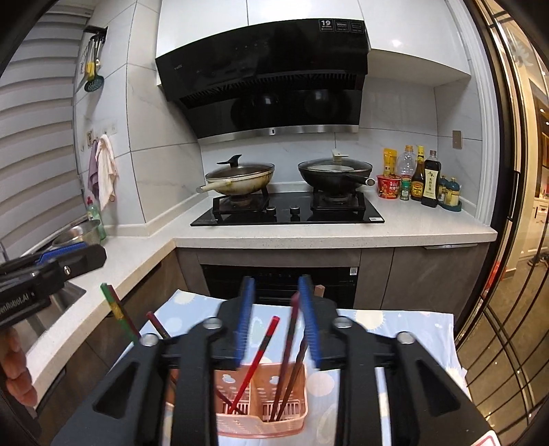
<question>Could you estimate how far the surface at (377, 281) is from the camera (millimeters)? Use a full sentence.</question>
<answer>Relative to the camera, the surface at (377, 281) sits at a depth of 698 millimeters.</answer>
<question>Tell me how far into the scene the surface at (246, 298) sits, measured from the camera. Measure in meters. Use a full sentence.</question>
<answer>The camera is separated from the surface at (246, 298) by 0.104 meters.</answer>
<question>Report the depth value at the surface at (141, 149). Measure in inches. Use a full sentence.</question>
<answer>The camera sees the surface at (141, 149) at a depth of 27.5 inches.</answer>
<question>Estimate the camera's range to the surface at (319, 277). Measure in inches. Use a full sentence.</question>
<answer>The camera is separated from the surface at (319, 277) by 28.7 inches.</answer>
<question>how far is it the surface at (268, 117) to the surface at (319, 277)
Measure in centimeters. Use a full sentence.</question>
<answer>The actual distance between the surface at (268, 117) and the surface at (319, 277) is close to 79.8 centimeters.</answer>
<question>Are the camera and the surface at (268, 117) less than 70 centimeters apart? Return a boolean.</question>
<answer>False</answer>
